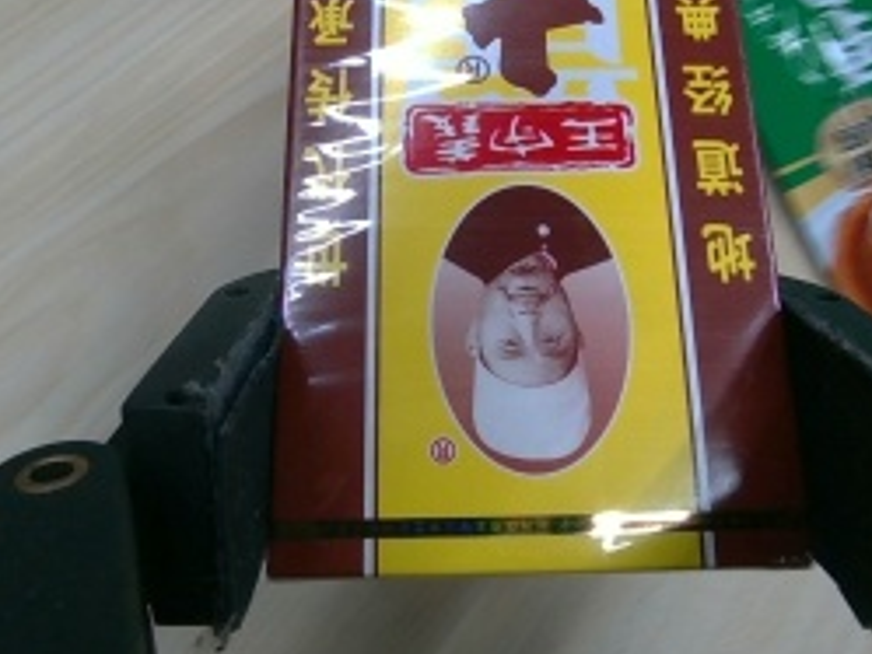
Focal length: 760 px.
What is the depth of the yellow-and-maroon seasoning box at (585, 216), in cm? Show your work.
Physical size ≈ 5.7 cm
Edges: (288, 216), (765, 216)
Size in the image = 765 - 288 = 477 px
Depth = focal length * physical size / size in the image = 760 * 5.7 / 477 = 9.1 cm
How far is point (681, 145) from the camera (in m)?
0.094
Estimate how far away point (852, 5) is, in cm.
20.4
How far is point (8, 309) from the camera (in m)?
0.162
